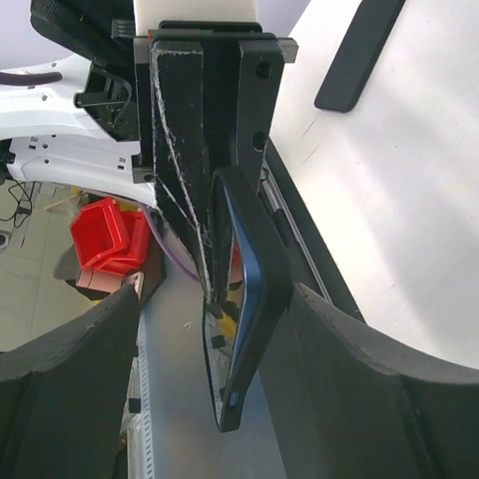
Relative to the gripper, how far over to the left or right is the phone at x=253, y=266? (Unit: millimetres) right by 14 mm
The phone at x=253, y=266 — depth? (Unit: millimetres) 136 mm
